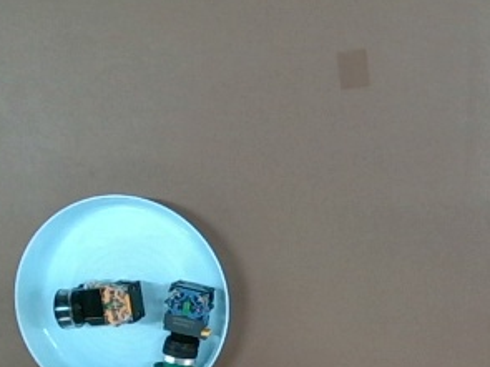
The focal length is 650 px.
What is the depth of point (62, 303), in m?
0.534
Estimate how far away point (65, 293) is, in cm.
53.4
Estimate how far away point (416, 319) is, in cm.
54.9
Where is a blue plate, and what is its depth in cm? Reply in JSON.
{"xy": [115, 236], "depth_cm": 55.1}
